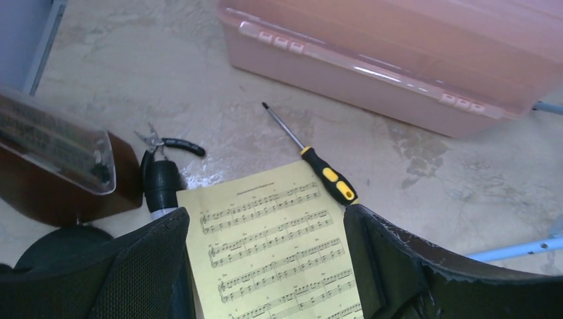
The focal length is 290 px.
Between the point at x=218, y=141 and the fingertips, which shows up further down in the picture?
In the picture, the fingertips appear further down.
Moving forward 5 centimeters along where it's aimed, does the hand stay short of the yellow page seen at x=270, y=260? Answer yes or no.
yes
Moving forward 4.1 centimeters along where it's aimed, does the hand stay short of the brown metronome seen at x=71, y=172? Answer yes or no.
yes
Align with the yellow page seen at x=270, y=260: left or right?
I'd say left.
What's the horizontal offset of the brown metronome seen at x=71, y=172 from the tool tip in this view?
Roughly 7.1 inches left.
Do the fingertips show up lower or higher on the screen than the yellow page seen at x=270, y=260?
The fingertips are higher in the image.
